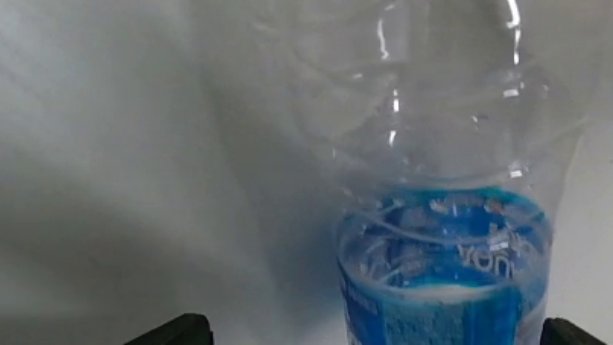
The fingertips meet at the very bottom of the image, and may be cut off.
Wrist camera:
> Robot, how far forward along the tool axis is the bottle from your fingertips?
about 7.9 cm
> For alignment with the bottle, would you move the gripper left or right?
right
